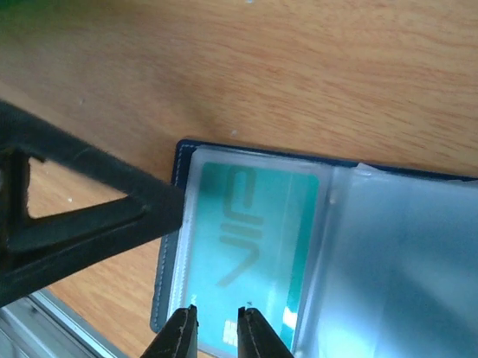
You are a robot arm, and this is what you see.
remaining gripper advance to the teal card @ (252,234) (m)?
About 0.057 m.
The teal card @ (252,234) is to the right of the end effector, true? Yes or no?
Yes
